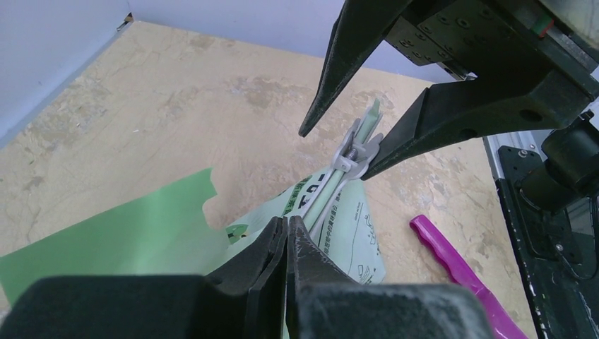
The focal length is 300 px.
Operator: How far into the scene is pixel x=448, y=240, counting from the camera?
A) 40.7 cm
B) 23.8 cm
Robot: A
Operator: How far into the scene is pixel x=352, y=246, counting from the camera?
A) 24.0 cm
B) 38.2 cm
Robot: A
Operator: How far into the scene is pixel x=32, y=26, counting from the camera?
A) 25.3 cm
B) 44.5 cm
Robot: B
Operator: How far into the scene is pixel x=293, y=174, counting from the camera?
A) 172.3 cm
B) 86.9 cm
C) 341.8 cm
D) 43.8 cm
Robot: D
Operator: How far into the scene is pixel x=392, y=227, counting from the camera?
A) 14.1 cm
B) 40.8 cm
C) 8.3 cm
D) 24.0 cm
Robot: B
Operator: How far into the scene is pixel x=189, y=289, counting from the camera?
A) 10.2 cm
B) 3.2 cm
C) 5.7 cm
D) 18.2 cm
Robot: B
